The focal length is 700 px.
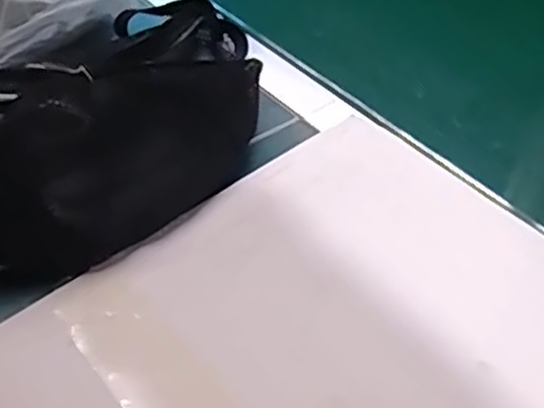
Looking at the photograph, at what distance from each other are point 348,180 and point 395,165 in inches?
1.54

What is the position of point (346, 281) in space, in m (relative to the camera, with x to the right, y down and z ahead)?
(0.041, 0.043, 0.404)

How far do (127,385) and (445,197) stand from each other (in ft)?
0.752

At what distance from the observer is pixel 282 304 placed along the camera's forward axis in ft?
1.288

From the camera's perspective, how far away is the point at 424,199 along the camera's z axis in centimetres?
45.1

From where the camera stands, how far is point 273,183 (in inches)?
17.93

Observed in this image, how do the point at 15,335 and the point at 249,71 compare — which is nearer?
the point at 15,335

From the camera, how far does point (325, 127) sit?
0.513 meters

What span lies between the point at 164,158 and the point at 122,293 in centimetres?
9.2

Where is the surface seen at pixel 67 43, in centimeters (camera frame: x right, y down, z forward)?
(-15.4, -12.0, 51.1)

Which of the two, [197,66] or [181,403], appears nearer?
[181,403]

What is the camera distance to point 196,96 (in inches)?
18.16

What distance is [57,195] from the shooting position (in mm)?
398

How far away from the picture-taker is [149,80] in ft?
1.454

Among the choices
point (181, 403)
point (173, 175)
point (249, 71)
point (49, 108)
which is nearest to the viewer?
point (181, 403)

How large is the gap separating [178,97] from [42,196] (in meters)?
0.113

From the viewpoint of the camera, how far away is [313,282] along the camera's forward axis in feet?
1.324

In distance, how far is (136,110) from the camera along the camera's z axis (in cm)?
43.4

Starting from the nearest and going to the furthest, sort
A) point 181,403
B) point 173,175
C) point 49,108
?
point 181,403 < point 49,108 < point 173,175

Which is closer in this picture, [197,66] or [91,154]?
[91,154]

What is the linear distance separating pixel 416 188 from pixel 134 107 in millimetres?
187

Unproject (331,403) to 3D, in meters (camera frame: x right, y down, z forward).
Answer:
(0.028, 0.096, 0.354)

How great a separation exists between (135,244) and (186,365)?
0.086 metres
